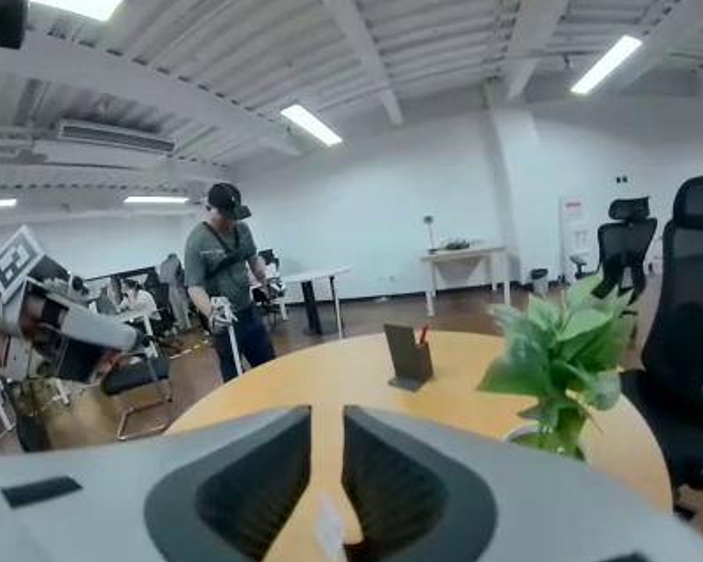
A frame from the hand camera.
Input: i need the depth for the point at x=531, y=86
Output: The depth is 292.9 centimetres.
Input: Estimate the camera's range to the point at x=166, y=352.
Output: 333.3 centimetres or so.
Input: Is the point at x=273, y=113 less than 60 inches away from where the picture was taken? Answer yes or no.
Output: no
